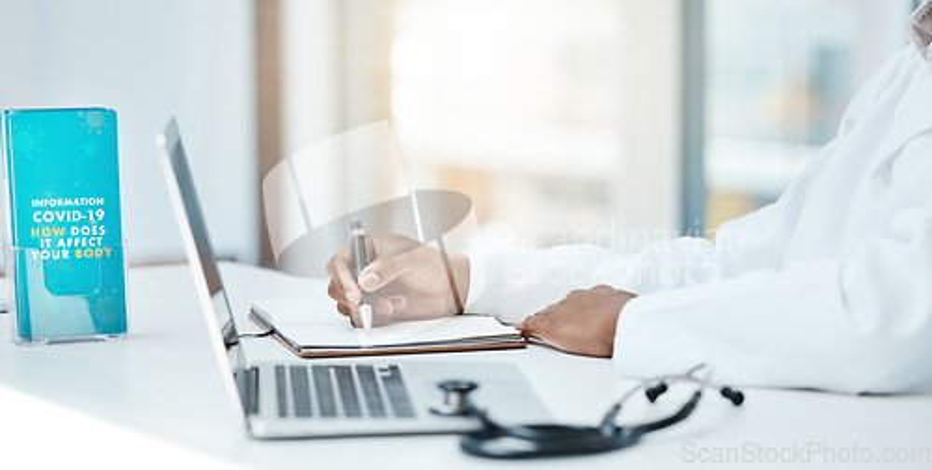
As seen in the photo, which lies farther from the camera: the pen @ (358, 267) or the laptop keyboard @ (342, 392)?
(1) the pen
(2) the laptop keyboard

1

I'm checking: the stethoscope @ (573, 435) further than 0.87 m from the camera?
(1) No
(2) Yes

2

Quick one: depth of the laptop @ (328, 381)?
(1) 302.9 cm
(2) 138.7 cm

2

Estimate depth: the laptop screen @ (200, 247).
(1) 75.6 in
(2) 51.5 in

2

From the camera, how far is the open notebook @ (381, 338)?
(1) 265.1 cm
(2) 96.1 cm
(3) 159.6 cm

3

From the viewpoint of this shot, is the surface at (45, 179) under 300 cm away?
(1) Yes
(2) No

1

